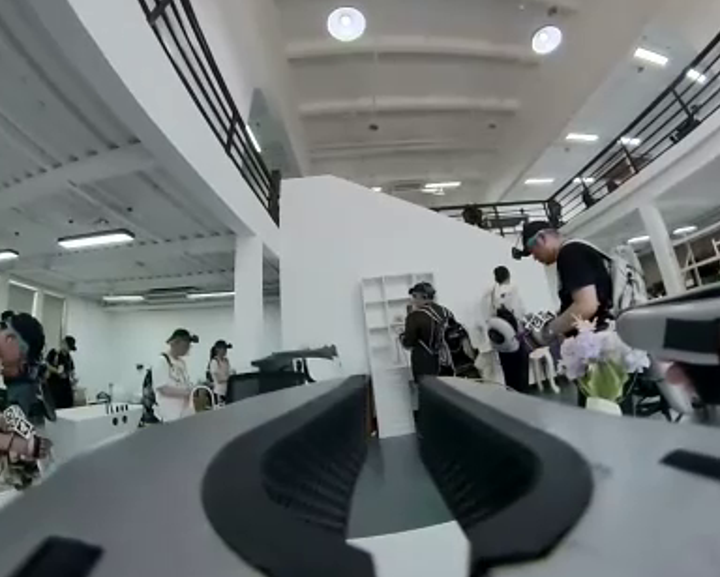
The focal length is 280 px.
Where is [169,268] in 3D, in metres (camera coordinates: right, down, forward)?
(-3.645, -0.267, 4.996)

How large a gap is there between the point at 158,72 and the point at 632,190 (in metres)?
6.607

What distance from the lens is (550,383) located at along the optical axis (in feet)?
11.620

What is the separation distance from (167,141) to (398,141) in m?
6.870

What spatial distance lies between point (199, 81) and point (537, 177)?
981.5 centimetres

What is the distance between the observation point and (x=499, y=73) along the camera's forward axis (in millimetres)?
5024

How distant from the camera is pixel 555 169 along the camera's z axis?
24.871 feet

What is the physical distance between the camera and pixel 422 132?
6820 millimetres

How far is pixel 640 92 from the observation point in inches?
158.10

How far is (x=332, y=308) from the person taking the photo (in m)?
3.963

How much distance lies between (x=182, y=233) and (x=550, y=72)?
26.750 feet

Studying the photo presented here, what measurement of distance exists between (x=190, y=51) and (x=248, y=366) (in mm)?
3171

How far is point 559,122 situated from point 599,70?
1.632 m

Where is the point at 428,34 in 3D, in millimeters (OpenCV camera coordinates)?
(1276, -5015, 4152)

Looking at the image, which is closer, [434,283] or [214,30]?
[214,30]

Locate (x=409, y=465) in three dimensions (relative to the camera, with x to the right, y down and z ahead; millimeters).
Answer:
(412, 1616, 2407)

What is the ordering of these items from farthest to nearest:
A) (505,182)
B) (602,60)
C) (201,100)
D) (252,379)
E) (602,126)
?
1. (505,182)
2. (602,126)
3. (602,60)
4. (201,100)
5. (252,379)

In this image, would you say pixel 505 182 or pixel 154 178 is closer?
pixel 154 178

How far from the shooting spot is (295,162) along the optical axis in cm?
595.0

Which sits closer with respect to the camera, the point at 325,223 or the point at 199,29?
the point at 199,29

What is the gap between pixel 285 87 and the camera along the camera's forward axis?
184.39 inches

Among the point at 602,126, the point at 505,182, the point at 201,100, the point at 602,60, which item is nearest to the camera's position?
the point at 201,100

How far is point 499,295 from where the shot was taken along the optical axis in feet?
12.645
